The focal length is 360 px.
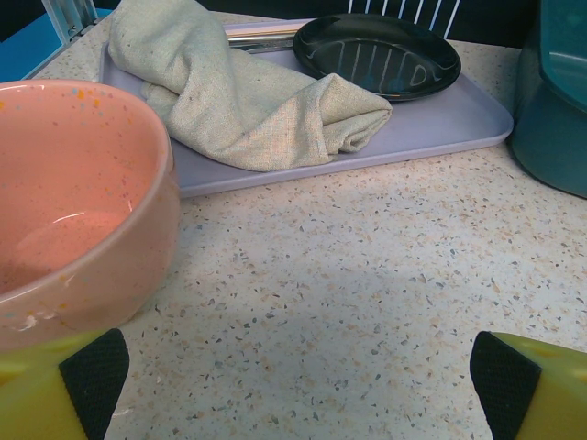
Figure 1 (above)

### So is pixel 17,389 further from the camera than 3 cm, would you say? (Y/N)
Y

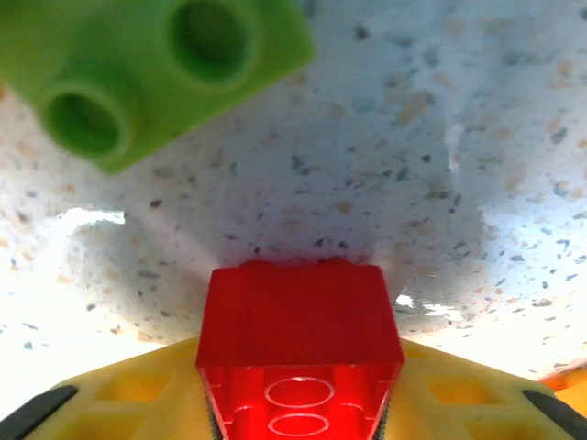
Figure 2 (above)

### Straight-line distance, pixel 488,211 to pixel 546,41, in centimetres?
2.9

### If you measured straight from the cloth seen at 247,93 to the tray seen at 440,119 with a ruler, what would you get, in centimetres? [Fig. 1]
15.7

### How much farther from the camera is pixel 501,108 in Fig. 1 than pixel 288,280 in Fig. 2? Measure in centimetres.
21.6

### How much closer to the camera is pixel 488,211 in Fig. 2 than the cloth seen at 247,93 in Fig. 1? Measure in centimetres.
20.0

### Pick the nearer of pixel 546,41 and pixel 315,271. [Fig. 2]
pixel 546,41

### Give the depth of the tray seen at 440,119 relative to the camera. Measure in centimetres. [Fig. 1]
28.9

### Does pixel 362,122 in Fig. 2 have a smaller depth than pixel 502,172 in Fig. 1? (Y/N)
Y

